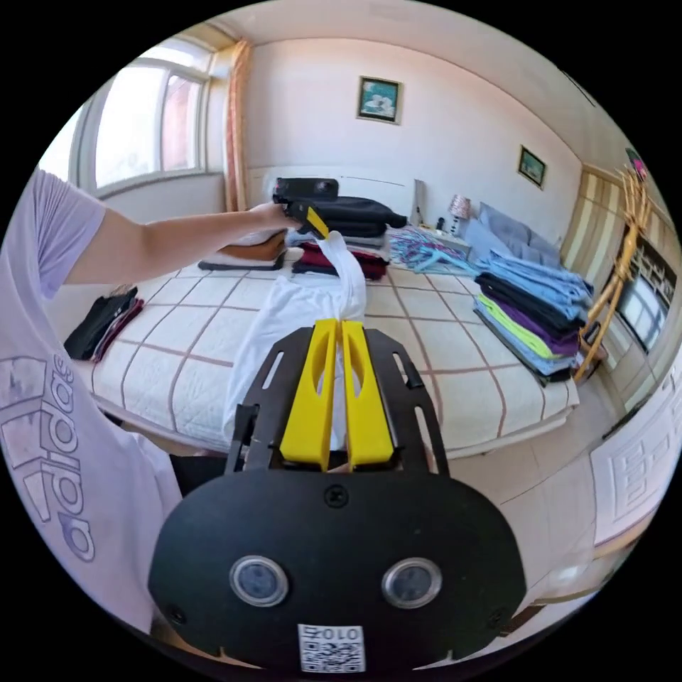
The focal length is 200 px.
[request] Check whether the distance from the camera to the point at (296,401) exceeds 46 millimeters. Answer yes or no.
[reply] Yes.
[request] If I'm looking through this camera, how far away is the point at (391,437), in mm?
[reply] 64 millimeters.
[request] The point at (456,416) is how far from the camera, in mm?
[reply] 381 millimeters.
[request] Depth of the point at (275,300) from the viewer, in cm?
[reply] 56.1 centimeters.
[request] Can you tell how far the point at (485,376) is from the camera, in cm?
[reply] 43.9 centimeters.
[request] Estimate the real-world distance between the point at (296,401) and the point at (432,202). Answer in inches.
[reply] 109.3 inches.
